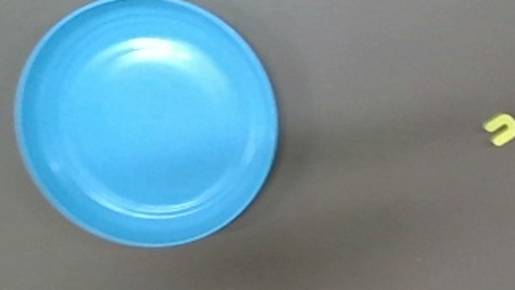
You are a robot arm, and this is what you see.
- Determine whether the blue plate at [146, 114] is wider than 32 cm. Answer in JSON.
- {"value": false}
